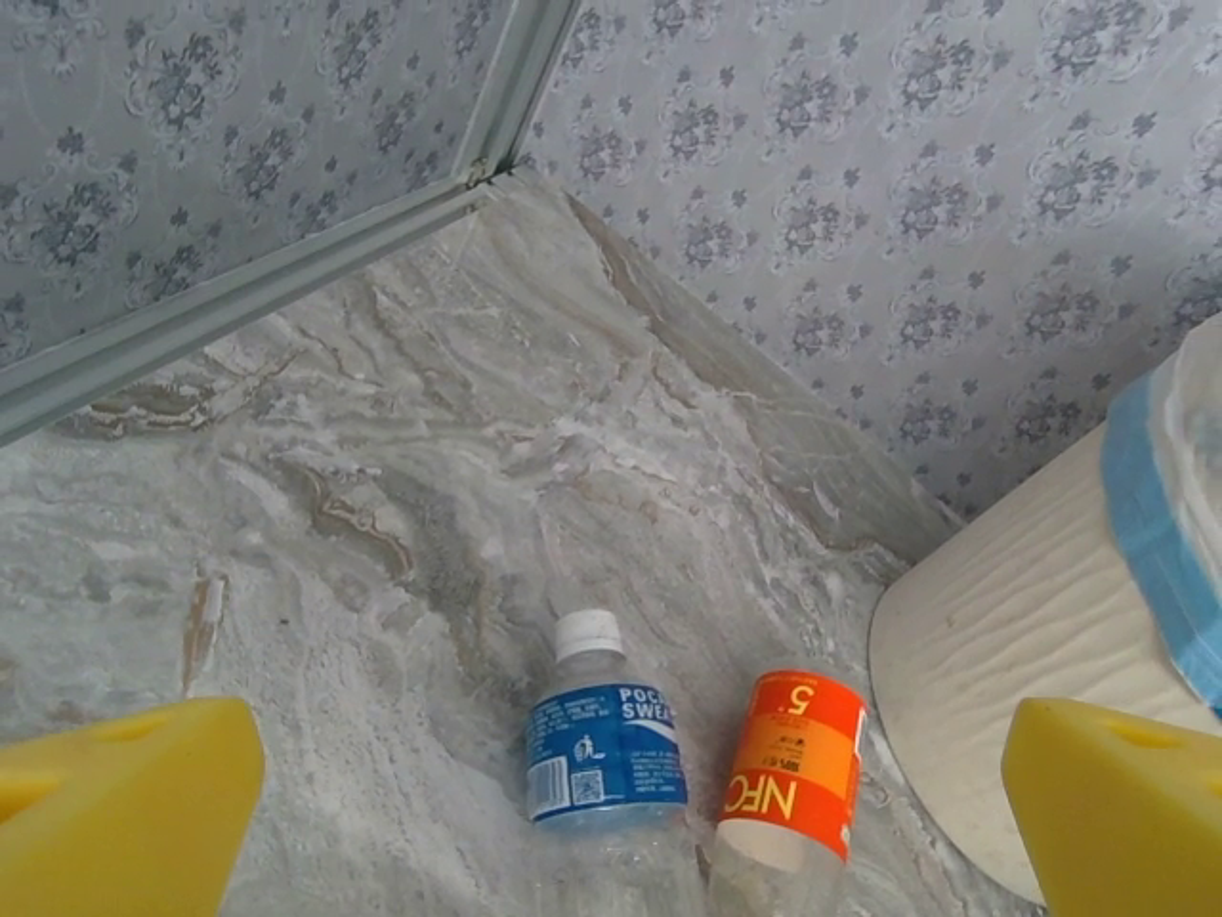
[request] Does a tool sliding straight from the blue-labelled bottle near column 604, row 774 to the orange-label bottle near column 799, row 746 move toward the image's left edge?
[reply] no
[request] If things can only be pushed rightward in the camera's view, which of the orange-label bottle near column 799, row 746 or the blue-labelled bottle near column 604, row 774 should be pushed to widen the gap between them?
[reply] the orange-label bottle
